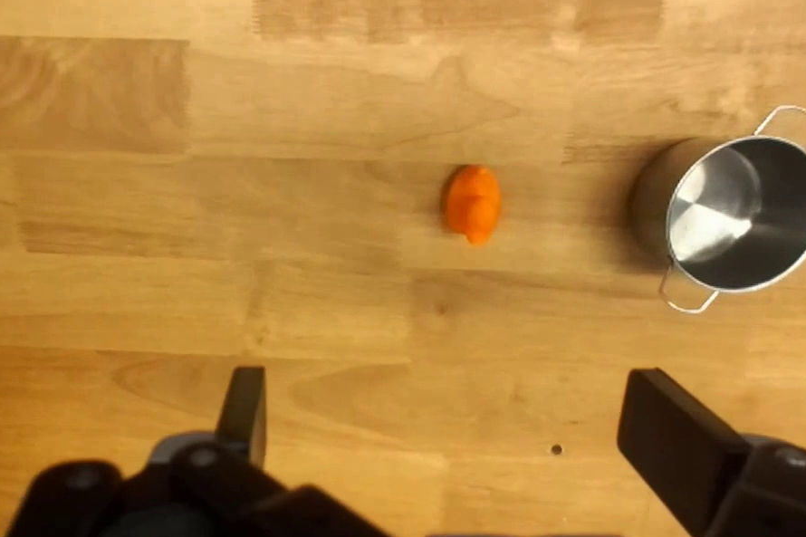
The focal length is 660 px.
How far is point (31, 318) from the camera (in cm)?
54.2
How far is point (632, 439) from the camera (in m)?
0.156
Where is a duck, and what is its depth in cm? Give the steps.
Position in the image: (474, 205)
Endpoints: (470, 164), (470, 244)
Size in the image = 244 - 164 = 80 px
Actual size ≈ 5.7 cm
Depth = focal length · actual size / size in the image = 660 · 5.7 / 80 = 47.0 cm
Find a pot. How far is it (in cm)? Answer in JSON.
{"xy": [738, 218], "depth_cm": 46.7}
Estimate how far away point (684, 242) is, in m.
0.476
